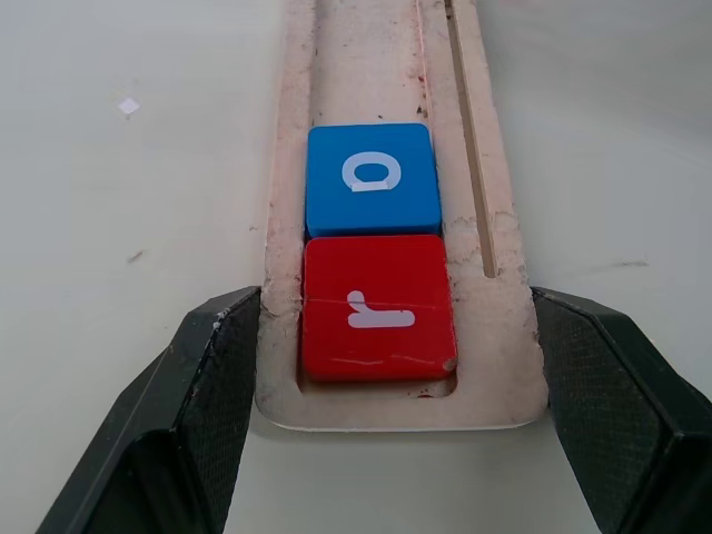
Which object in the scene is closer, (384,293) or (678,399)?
(678,399)

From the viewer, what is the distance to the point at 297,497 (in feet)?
0.261

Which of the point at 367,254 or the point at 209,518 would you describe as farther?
the point at 367,254

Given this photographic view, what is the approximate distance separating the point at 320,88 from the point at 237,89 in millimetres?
24

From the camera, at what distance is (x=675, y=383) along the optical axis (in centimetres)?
6.3

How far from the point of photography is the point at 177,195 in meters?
0.110

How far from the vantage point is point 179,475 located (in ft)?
0.200

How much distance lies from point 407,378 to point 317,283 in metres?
0.027

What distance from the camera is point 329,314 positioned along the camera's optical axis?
92mm

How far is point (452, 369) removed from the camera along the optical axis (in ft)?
0.286

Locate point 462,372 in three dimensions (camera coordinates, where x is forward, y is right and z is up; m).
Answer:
(0.087, 0.021, -0.020)

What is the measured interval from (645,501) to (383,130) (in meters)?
0.092

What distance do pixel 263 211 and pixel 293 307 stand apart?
2.8 cm

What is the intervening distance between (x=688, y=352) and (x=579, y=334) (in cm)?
2.8

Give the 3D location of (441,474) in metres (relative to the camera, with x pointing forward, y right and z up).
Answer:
(0.083, 0.016, -0.039)

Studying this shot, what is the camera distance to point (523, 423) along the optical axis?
8.1cm

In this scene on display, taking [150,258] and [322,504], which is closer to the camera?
[322,504]

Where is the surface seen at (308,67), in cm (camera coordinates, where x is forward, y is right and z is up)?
(12.8, -1.4, 5.9)

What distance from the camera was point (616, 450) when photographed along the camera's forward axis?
0.067 metres

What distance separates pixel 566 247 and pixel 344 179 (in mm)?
55

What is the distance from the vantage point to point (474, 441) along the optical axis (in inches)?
3.37
